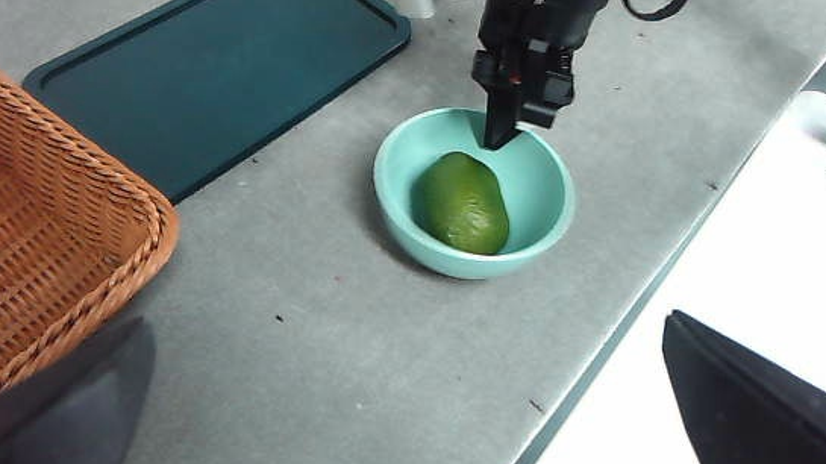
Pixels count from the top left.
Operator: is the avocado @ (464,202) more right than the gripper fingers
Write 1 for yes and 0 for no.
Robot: 1
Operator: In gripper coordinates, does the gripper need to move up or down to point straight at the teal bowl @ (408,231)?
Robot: down
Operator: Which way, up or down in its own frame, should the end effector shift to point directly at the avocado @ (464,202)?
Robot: down
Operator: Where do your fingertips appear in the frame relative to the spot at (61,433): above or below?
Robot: above
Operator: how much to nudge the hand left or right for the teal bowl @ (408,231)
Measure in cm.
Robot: 0.3 centimeters left
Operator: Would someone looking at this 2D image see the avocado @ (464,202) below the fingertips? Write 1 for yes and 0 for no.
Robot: 0
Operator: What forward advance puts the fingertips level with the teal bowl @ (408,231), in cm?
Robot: 26.4 centimeters
